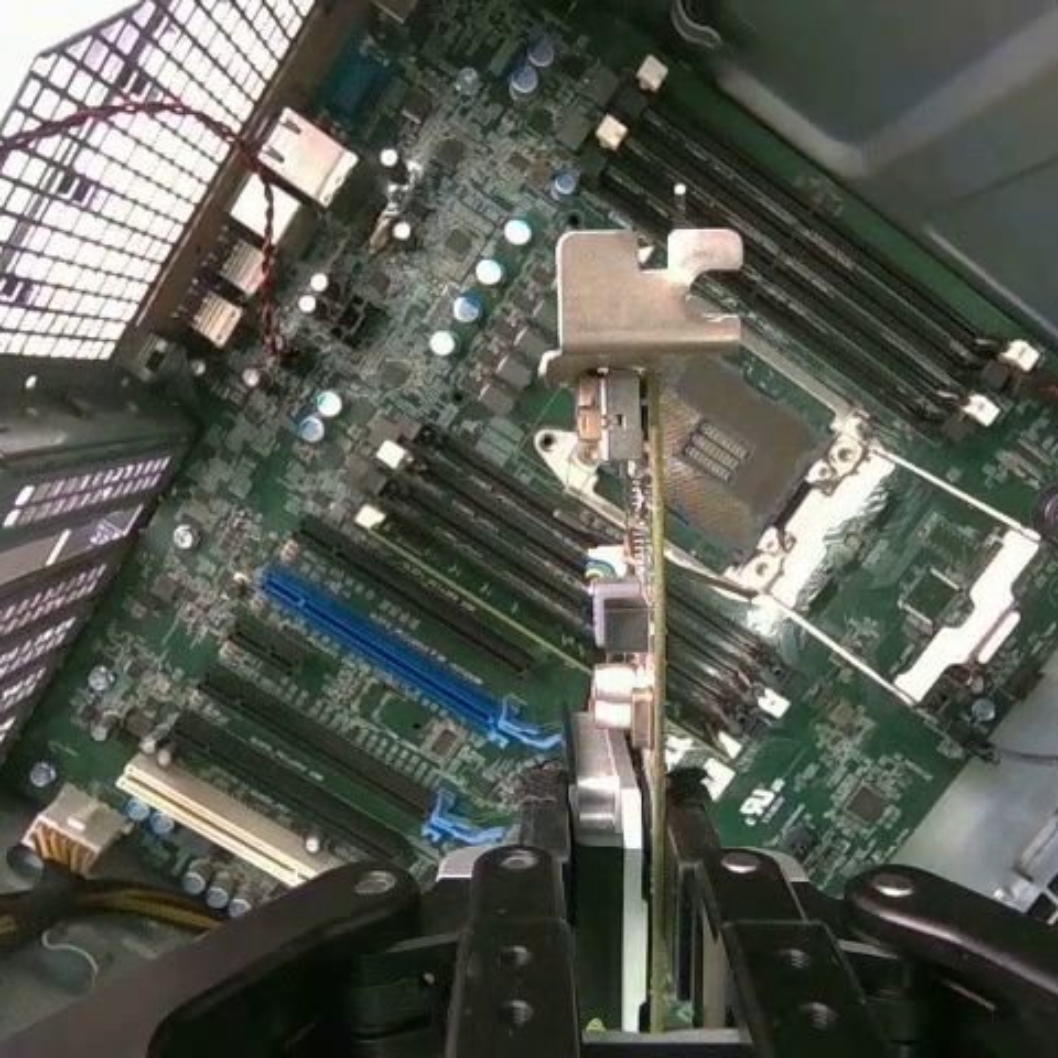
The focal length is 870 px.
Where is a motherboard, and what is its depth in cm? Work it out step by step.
Pixel: (344, 629)
Edges: (181, 330), (960, 766)
Apparent size = √((960 − 181)² + (766 − 330)²) = 893 px
True size ≈ 30.4 cm
Depth = focal length × true size / apparent size = 870 × 30.4 / 893 = 29.6 cm
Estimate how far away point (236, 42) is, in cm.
20.4
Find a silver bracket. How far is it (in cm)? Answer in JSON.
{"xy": [646, 331], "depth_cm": 12.8}
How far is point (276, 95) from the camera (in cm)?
23.6
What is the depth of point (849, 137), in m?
0.255
